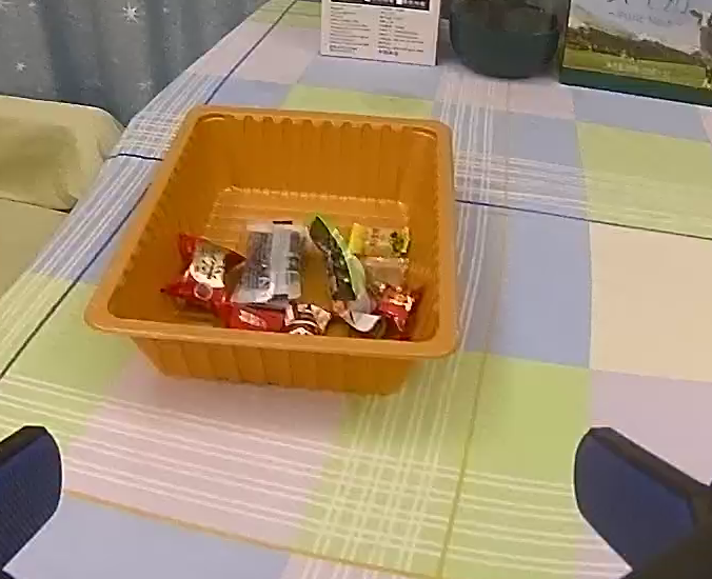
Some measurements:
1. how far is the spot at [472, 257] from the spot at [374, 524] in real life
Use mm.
247
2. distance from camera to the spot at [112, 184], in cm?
64.7
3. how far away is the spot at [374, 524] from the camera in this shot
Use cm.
40.7
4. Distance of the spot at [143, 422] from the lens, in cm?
45.4
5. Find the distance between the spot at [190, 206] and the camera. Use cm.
57.8
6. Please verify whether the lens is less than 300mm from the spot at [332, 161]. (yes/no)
no
